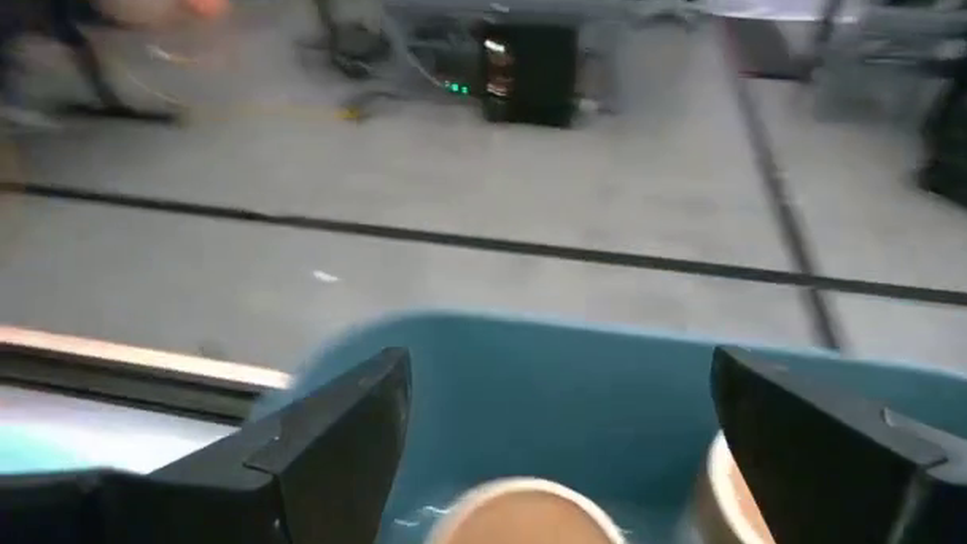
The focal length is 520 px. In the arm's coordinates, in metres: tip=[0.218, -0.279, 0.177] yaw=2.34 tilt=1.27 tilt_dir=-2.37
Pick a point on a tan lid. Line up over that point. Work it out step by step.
Tan lid: at (520, 517)
Where the gripper would land: (556, 530)
Gap right in the image: about -0.011 m
Gap up in the image: about 0.004 m
Image right, in the arm's axes = (cos(yaw), sin(yaw)) = (cos(2.34), sin(2.34)) = (-0.696, 0.718)
Image up, in the arm's axes = (-sin(yaw), cos(yaw)) = (-0.718, -0.696)
Move = gap right * image right + gap up * image up = -0.011 * (-0.696, 0.718) + 0.004 * (-0.718, -0.696) = (0.005, -0.011) m
Target = tip + move = (0.218, -0.279) + (0.005, -0.011) = (0.223, -0.290) m
Distance to move = sqrt(0.005^2 + (-0.011)^2) = 0.012 m
Lined up already (within 0.02 m)? 0.012 < 0.02, so yes
